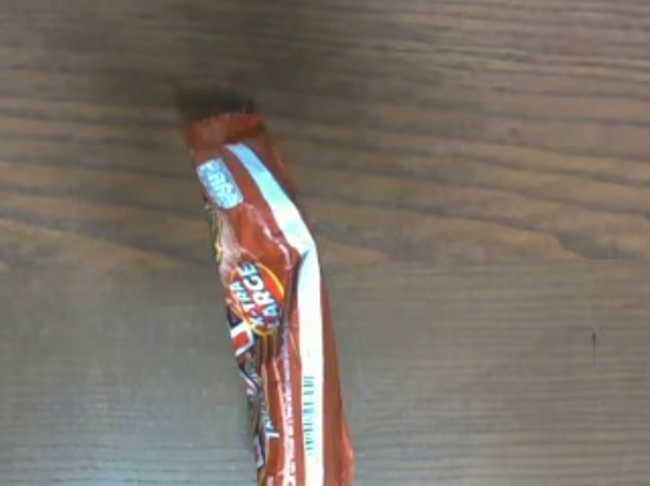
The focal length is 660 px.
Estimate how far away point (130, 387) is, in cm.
27.7
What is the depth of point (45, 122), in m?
0.277
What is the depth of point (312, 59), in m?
0.289
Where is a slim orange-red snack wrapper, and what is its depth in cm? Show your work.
Pixel: (264, 246)
Edge pixels: (230, 326), (329, 306)
Size in the image = sqrt((329 - 230)^2 + (326 - 306)^2) = 101 px
Real size: about 4.2 cm
Distance from the camera = focal length * real size / size in the image = 660 * 4.2 / 101 = 27.4 cm
